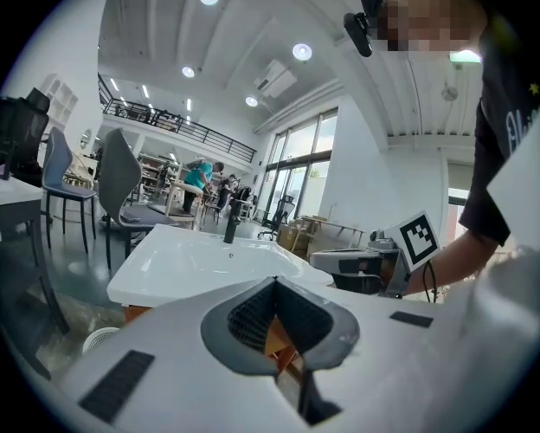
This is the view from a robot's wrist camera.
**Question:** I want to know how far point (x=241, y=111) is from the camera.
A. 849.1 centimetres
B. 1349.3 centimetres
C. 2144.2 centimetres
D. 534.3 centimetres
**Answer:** D. 534.3 centimetres

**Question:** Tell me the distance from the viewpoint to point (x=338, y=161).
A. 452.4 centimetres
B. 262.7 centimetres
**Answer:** B. 262.7 centimetres

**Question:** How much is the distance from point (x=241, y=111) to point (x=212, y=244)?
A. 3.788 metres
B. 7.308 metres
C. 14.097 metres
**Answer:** B. 7.308 metres

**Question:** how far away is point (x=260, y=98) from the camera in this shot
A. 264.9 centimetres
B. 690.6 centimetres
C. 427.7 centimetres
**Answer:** C. 427.7 centimetres

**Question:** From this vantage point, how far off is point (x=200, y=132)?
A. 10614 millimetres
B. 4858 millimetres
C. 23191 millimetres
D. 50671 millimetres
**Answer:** B. 4858 millimetres

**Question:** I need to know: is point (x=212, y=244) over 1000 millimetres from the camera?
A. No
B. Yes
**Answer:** A. No

